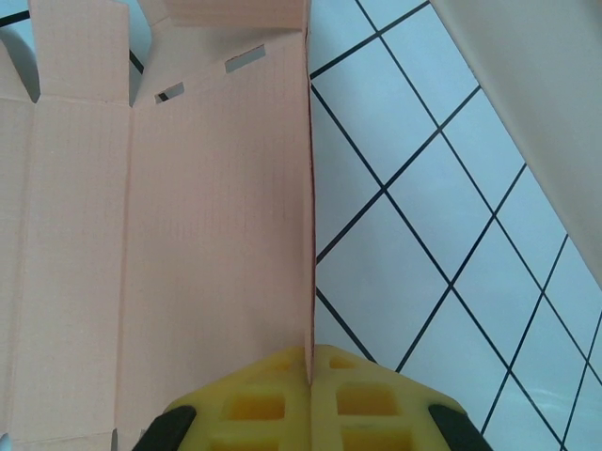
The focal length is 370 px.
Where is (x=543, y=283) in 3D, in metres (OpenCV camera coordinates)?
(0.249, 0.055, 0.378)

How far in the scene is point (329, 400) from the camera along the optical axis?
0.214ft

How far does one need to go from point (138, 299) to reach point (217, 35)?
0.132m

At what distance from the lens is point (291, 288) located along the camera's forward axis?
5.42 inches

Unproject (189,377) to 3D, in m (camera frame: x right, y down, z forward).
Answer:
(-0.048, 0.064, 0.161)

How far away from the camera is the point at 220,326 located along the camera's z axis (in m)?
0.153

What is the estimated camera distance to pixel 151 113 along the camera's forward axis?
0.190 meters

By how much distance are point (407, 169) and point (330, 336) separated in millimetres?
152

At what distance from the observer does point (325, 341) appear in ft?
0.776

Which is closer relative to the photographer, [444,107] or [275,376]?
[275,376]

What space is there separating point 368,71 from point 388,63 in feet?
0.095

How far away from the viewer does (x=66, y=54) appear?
181 mm

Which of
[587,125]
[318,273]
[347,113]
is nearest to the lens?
[318,273]

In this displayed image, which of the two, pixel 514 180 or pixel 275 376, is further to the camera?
pixel 514 180

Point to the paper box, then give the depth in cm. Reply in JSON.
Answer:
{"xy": [217, 236], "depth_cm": 16.0}

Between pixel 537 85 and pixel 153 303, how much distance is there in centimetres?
42.0

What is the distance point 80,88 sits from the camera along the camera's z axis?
187 millimetres

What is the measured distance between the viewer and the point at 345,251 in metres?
0.258
